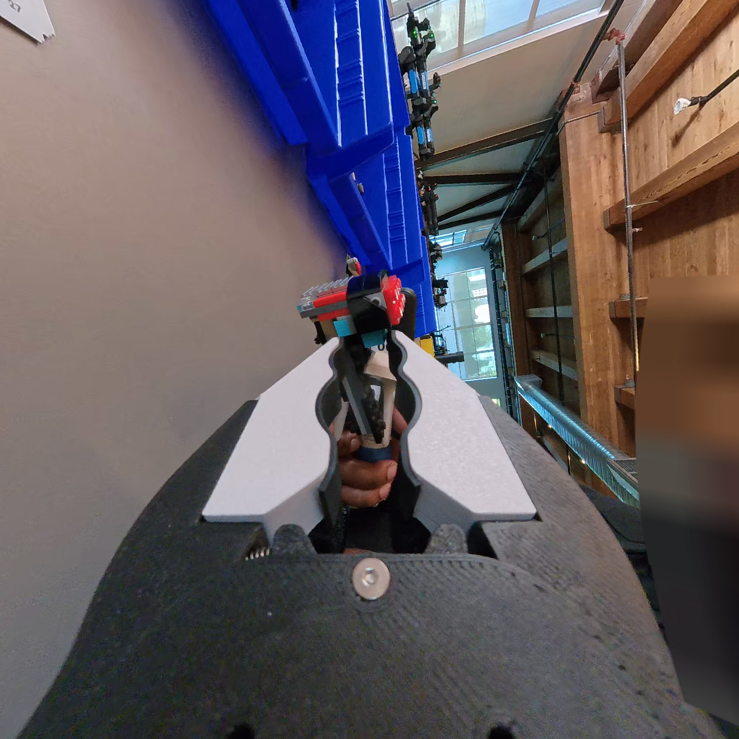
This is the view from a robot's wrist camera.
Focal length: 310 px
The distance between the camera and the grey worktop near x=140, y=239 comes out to 6 inches.
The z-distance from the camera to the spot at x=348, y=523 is 12 inches.
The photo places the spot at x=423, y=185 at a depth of 154 inches.
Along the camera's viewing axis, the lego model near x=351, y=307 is 5 inches out.
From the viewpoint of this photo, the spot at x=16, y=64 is 4 inches away.
